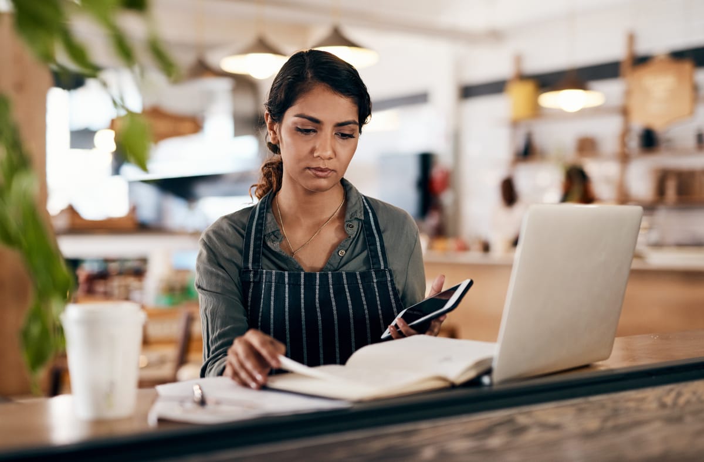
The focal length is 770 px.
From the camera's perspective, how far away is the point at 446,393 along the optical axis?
1.13 metres

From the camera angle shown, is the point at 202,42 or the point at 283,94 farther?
the point at 202,42

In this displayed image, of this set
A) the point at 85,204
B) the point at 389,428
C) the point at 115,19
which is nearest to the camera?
the point at 115,19

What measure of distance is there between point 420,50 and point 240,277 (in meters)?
8.54

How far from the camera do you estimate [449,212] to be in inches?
378

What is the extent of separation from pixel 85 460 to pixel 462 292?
689 millimetres

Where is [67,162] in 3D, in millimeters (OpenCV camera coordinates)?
(-3501, -840, 9422)

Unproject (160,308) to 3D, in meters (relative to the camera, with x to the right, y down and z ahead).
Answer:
(-1.25, 0.50, 5.00)

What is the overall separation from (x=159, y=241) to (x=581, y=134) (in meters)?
4.84

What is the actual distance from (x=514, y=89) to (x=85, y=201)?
5.41m

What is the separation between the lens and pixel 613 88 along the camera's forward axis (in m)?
7.97

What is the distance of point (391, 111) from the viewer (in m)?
10.2

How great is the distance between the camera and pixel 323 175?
1.85 meters

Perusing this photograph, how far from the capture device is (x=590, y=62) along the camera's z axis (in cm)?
816

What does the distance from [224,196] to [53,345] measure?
9.15 m

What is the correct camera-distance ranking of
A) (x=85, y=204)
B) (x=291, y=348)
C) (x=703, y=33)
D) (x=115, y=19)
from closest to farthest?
(x=115, y=19) → (x=291, y=348) → (x=703, y=33) → (x=85, y=204)

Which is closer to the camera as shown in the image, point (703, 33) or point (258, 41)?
point (258, 41)

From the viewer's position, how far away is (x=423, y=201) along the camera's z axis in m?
9.69

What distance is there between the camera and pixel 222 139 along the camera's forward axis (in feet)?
33.2

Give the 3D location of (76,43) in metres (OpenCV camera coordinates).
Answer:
(-0.27, -0.18, 0.74)

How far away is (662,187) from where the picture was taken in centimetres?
750

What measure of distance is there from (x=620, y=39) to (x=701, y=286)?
4125mm
